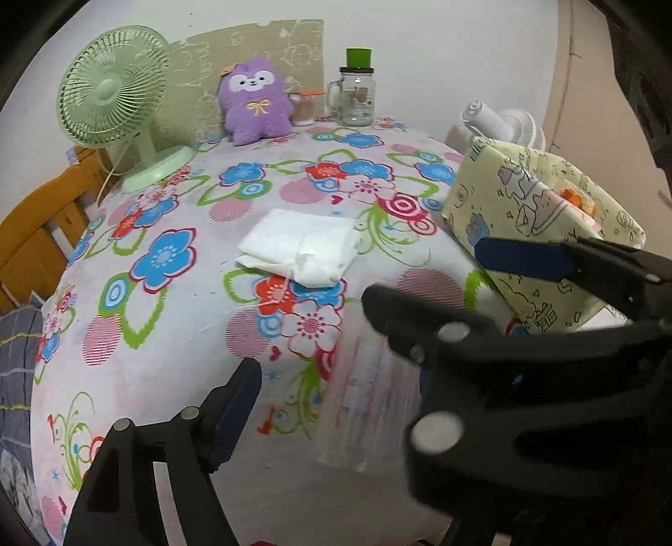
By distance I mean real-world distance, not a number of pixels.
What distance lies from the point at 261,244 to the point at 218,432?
0.143m

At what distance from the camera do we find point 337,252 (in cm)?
17.9

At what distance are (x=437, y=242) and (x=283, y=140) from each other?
1.182 feet

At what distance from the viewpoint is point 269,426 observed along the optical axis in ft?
0.422

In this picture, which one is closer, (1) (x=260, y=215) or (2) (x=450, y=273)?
(2) (x=450, y=273)

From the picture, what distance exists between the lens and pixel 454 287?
191 mm

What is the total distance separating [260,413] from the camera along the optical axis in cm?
13.3

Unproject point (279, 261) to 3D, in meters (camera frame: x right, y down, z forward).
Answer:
(-0.042, -0.023, 0.181)

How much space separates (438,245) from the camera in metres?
0.223

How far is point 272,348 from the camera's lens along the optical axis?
6.29 inches

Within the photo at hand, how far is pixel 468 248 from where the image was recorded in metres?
0.209

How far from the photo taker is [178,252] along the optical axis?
22.2 cm

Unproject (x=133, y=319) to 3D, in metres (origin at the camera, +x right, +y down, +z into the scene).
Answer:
(-0.177, 0.022, 0.170)

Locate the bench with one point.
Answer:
(52, 241)

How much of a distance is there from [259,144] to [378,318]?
45.8 cm

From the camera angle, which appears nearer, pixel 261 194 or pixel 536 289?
pixel 536 289

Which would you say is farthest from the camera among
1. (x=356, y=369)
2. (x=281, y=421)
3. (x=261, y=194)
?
(x=261, y=194)

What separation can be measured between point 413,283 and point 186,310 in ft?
0.587
